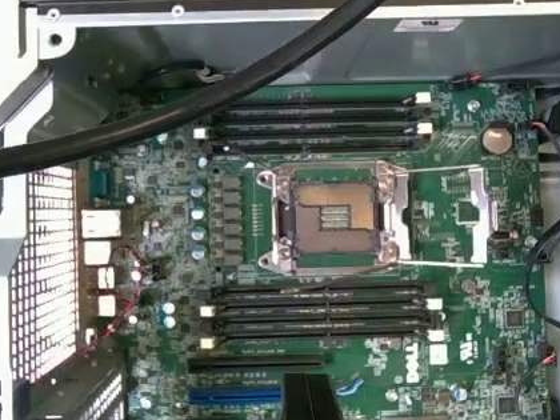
- how far is the ram near [322, 312] from pixel [480, 246] in real life
Answer in cm. Number only.
= 11.1
- Range to the ram near [322, 312] (cm)? Number only.
= 35.8
- What is the direct line distance between pixel [166, 50] and pixel [151, 104] (cm)? Number only.
= 8.2
- How far back from the lens is pixel [10, 394] (cm)? Number only.
= 20.5
- What's the camera depth reading for pixel [358, 126] (cm)? Number only.
= 35.9
